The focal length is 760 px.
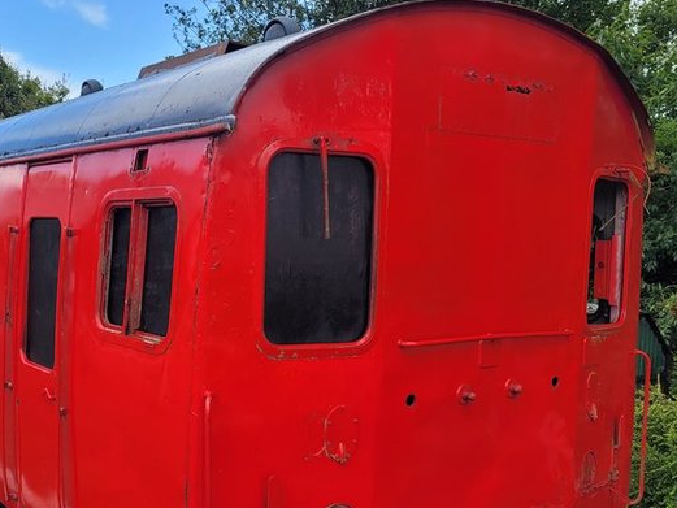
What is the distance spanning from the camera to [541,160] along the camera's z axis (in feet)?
12.0

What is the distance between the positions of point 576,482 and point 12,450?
123 inches

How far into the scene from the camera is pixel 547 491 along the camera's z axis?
3.75 metres

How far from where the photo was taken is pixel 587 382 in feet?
13.0

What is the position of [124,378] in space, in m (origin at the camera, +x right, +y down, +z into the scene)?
(-0.93, 0.54, 3.19)

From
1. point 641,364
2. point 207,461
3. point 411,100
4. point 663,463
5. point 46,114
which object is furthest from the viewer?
point 641,364

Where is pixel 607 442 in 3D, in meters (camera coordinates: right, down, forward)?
(1.41, 1.00, 4.16)

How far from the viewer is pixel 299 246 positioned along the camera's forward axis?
120 inches

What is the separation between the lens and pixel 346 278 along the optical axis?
3.14m

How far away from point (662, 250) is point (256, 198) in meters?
9.65

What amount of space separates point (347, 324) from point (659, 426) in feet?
15.4

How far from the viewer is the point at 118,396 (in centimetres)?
323

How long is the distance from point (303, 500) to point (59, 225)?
6.40 ft

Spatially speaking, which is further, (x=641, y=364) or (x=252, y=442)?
(x=641, y=364)

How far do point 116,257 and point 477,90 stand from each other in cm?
177

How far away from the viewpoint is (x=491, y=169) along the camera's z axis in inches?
137

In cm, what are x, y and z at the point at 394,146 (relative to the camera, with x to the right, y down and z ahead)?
(22, -44, 316)

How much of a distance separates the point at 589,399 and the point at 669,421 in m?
3.20

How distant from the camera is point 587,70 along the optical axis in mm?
3889

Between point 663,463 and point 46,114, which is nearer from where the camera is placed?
point 46,114

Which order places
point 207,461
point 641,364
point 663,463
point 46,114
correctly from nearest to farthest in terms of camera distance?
point 207,461, point 46,114, point 663,463, point 641,364

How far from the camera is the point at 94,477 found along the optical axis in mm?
3420
